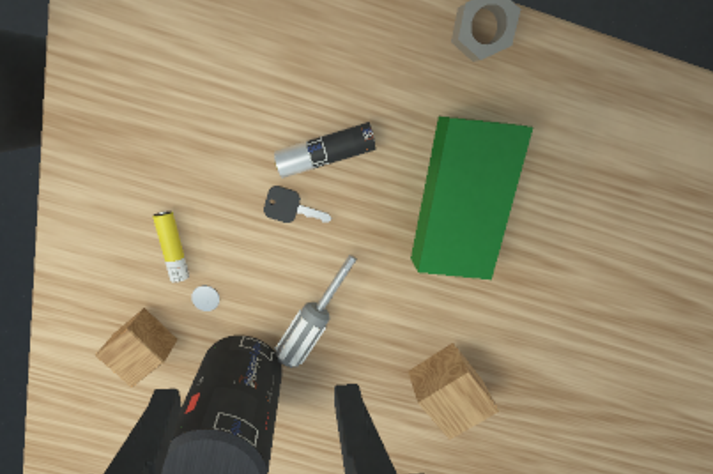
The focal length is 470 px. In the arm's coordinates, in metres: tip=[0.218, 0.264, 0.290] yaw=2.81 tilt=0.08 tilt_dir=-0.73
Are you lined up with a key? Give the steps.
Key: pixel (289, 206)
Spot straight below the gripper: (294, 222)
Gap right in the image ≈ -0.004 m
Gap up in the image ≈ 0.014 m
Image right, in the arm's axes = (cos(yaw), sin(yaw)) = (cos(2.81), sin(2.81)) = (-0.946, 0.326)
Image up, in the arm's axes = (-sin(yaw), cos(yaw)) = (-0.326, -0.946)
Move = gap right · image right + gap up · image up = -0.004 · (-0.946, 0.326) + 0.014 · (-0.326, -0.946) = (-0.001, -0.015) m
Goal = tip + move = (0.218, 0.264) + (-0.001, -0.015) = (0.217, 0.249) m
Length of the move = √((-0.001)² + (-0.015)²) = 0.015 m
Lined up (within 0.02 m)? 0.015 < 0.02, so yes
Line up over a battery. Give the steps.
Battery: pixel (324, 151)
Spot straight below the gripper: (294, 222)
Gap right in the image ≈ 0.021 m
Gap up in the image ≈ 0.052 m
Image right, in the arm's axes = (cos(yaw), sin(yaw)) = (cos(2.81), sin(2.81)) = (-0.946, 0.326)
Image up, in the arm's axes = (-sin(yaw), cos(yaw)) = (-0.326, -0.946)
Move = gap right · image right + gap up · image up = 0.021 · (-0.946, 0.326) + 0.052 · (-0.326, -0.946) = (-0.037, -0.042) m
Goal = tip + move = (0.218, 0.264) + (-0.037, -0.042) = (0.181, 0.222) m
Length of the move = √((-0.037)² + (-0.042)²) = 0.056 m
Lined up before the move (within 0.02 m)? 0.056 ≥ 0.02, so no
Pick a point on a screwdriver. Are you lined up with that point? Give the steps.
Screwdriver: pixel (310, 322)
Spot straight below the gripper: (294, 222)
Gap right in the image ≈ 0.012 m
Gap up in the image ≈ -0.069 m
Image right, in the arm's axes = (cos(yaw), sin(yaw)) = (cos(2.81), sin(2.81)) = (-0.946, 0.326)
Image up, in the arm's axes = (-sin(yaw), cos(yaw)) = (-0.326, -0.946)
Move = gap right · image right + gap up · image up = 0.012 · (-0.946, 0.326) + (-0.069) · (-0.326, -0.946) = (0.011, 0.069) m
Goal = tip + move = (0.218, 0.264) + (0.011, 0.069) = (0.229, 0.333) m
Length of the move = √(0.011² + 0.069²) = 0.070 m
Lined up (within 0.02 m)? 0.070 ≥ 0.02, so no
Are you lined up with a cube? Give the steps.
Cube: pixel (137, 347)
Spot straight below the gripper: (294, 222)
Gap right in the image ≈ -0.114 m
Gap up in the image ≈ -0.084 m
Image right, in the arm's axes = (cos(yaw), sin(yaw)) = (cos(2.81), sin(2.81)) = (-0.946, 0.326)
Image up, in the arm's axes = (-sin(yaw), cos(yaw)) = (-0.326, -0.946)
Move = gap right · image right + gap up · image up = -0.114 · (-0.946, 0.326) + (-0.084) · (-0.326, -0.946) = (0.135, 0.042) m
Goal = tip + move = (0.218, 0.264) + (0.135, 0.042) = (0.353, 0.306) m
Length of the move = √(0.135² + 0.042²) = 0.141 m
Lined up (within 0.02 m)? 0.141 ≥ 0.02, so no
